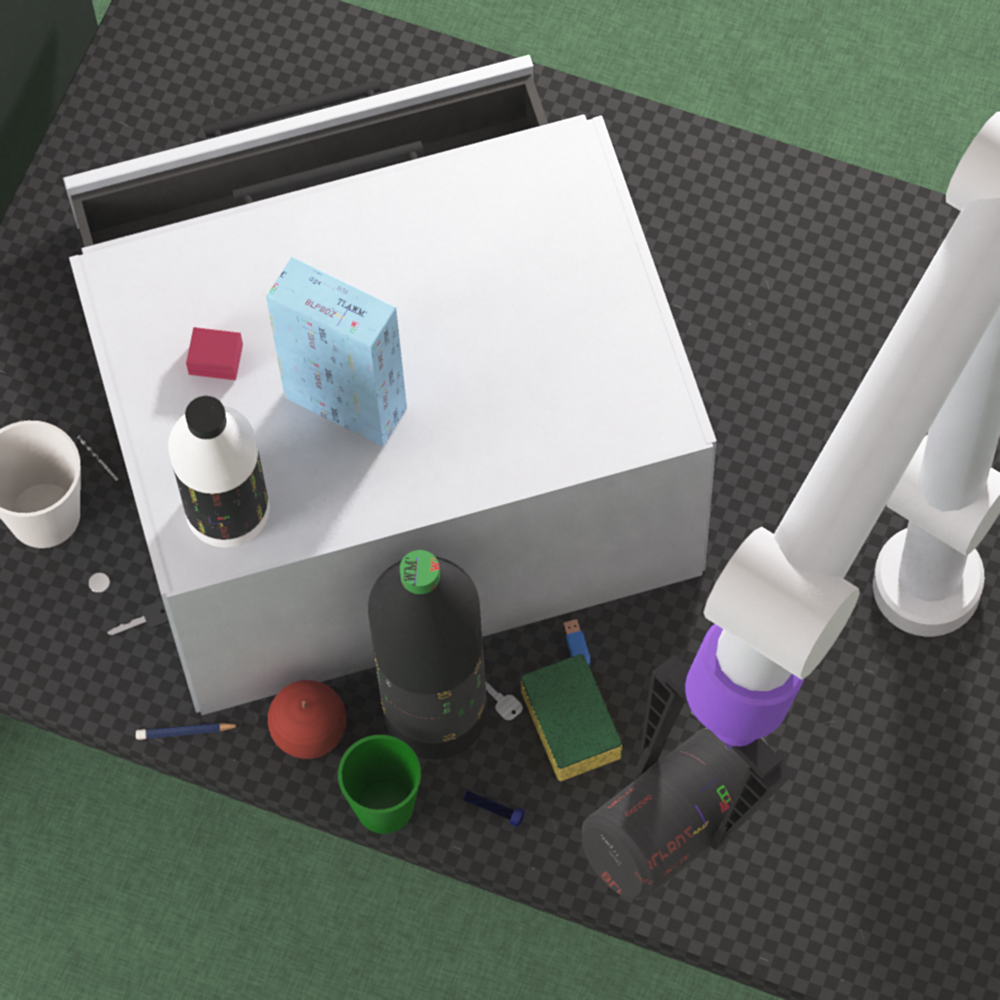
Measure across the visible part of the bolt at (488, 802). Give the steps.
Physical size ≈ 5.3 cm
Endpoints: (466, 791), (522, 819)
Apparent size = √((522 − 466)² + (819 − 791)²) = 63 px
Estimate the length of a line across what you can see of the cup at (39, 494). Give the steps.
Physical size ≈ 11.3 cm
Endpoints: (39, 547), (40, 422)
Apparent size = √((40 − 39)² + (547 − 422)²) = 125 px
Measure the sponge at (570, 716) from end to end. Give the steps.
Physical size ≈ 9.4 cm
Endpoints: (549, 665), (593, 768)
Apparent size = √((593 − 549)² + (768 − 665)²) = 112 px
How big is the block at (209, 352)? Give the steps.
Physical size ≈ 4.2 cm
Endpoints: (188, 350), (240, 356)
Apparent size = √((240 − 188)² + (356 − 350)²) = 52 px
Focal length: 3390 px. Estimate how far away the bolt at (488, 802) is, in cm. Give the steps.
Depth = focal length × physical size / apparent size = 3390 × 5.3 / 63 = 285.2 cm
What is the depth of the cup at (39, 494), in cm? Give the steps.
Depth = focal length × physical size / apparent size = 3390 × 11.3 / 125 = 306.5 cm
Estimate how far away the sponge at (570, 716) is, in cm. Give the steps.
Depth = focal length × physical size / apparent size = 3390 × 9.4 / 112 = 284.5 cm
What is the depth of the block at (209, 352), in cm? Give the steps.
Depth = focal length × physical size / apparent size = 3390 × 4.2 / 52 = 273.8 cm
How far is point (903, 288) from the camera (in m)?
3.022
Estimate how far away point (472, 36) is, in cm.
401.4
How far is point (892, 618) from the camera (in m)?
2.879
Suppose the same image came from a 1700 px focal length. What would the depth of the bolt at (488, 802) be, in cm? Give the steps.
Depth = focal length × physical size / apparent size = 1700 × 5.3 / 63 = 143.0 cm
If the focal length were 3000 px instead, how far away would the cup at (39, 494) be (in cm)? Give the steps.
Depth = focal length × physical size / apparent size = 3000 × 11.3 / 125 = 271.2 cm
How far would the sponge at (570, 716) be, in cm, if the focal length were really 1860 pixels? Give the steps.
Depth = focal length × physical size / apparent size = 1860 × 9.4 / 112 = 156.1 cm
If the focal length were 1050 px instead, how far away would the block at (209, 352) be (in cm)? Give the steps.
Depth = focal length × physical size / apparent size = 1050 × 4.2 / 52 = 84.8 cm
